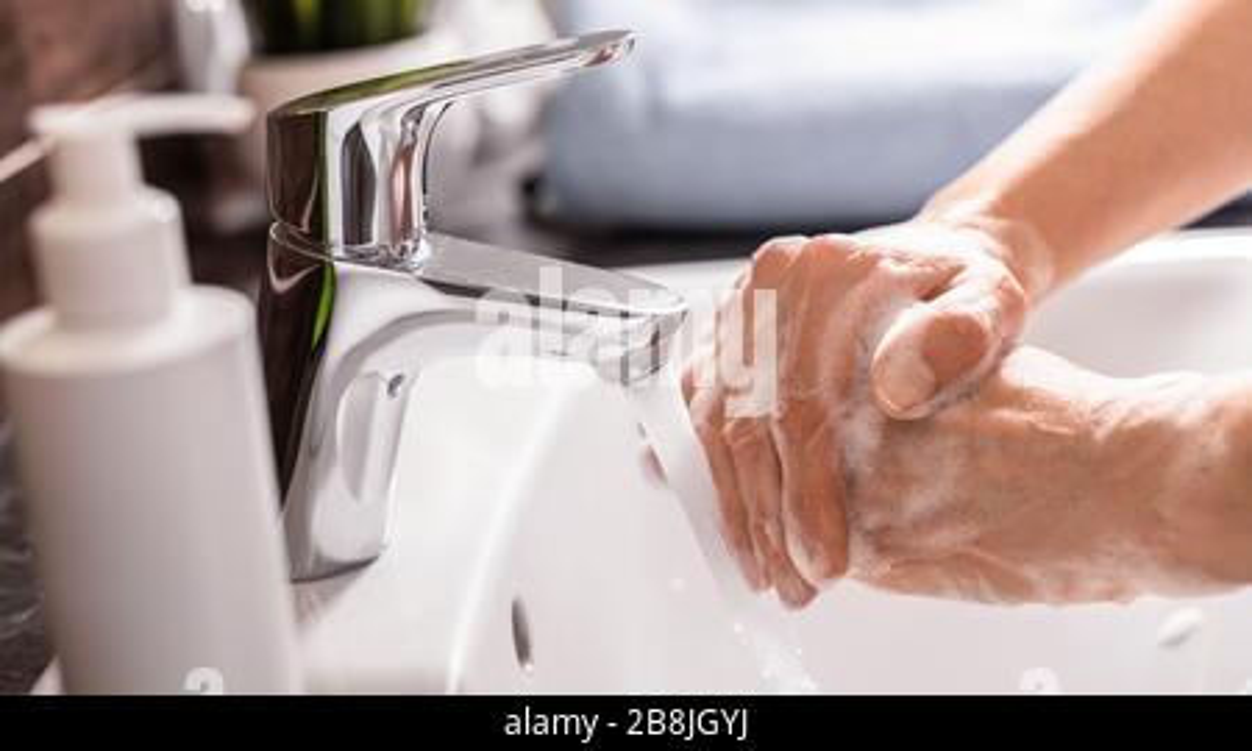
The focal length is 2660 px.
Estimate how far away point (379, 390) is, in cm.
76.1
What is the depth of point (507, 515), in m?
0.820
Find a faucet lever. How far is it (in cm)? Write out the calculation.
Pixel: (390, 143)
Edges: (274, 212), (627, 31)
Apparent size = sqrt((627 - 274)^2 + (212 - 31)^2) = 397 px
Physical size ≈ 10.8 cm
Depth = focal length * physical size / apparent size = 2660 * 10.8 / 397 = 72.4 cm
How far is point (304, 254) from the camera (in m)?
0.730
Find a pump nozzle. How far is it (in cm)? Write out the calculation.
Pixel: (115, 204)
Edges: (82, 324), (148, 95)
Apparent size = sqrt((148 - 82)^2 + (324 - 95)^2) = 238 px
Physical size ≈ 5.4 cm
Depth = focal length * physical size / apparent size = 2660 * 5.4 / 238 = 60.4 cm
